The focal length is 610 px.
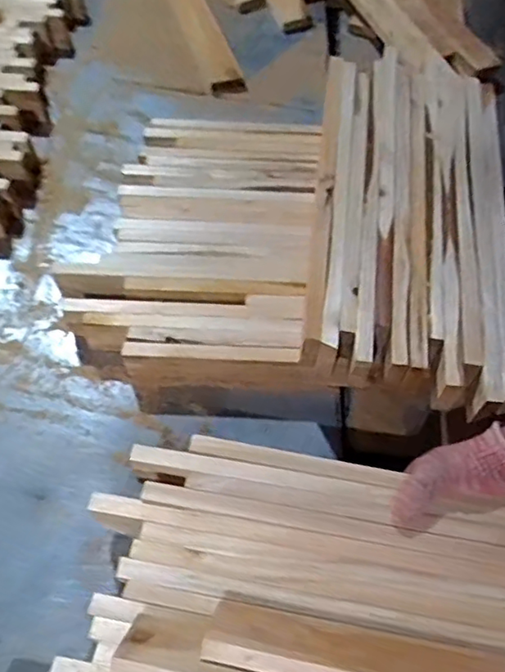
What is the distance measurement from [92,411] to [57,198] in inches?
14.27

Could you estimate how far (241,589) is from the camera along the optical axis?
53.9 centimetres

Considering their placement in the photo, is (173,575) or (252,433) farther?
(252,433)

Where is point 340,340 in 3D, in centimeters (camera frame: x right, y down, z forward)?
(9.4, 0.5, 65.0)

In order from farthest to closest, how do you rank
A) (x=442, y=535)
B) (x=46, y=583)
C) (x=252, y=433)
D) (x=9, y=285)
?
(x=9, y=285)
(x=252, y=433)
(x=46, y=583)
(x=442, y=535)

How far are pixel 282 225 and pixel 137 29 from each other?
1.772 feet

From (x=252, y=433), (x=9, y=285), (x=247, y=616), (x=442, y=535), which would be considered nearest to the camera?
(x=247, y=616)

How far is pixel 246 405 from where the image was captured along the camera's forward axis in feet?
2.35

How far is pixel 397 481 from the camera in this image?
590 mm

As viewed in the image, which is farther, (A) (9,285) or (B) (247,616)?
(A) (9,285)

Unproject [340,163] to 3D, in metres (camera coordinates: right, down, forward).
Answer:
(0.123, -0.242, 0.860)

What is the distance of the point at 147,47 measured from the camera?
3.502 ft

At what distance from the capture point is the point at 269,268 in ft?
2.48

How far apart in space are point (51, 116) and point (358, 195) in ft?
1.72

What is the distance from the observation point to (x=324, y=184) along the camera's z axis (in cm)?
77.2

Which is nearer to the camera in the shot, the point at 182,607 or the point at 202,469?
the point at 182,607

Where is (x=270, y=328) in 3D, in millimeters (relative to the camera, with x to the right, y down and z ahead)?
(21, -9, 714)

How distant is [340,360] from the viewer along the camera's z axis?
685mm

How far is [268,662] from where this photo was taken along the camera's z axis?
46.5 centimetres

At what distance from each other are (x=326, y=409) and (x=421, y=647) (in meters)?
0.29

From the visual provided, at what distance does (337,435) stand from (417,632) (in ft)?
0.81

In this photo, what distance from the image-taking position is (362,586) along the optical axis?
21.20 inches

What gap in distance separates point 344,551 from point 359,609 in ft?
0.17
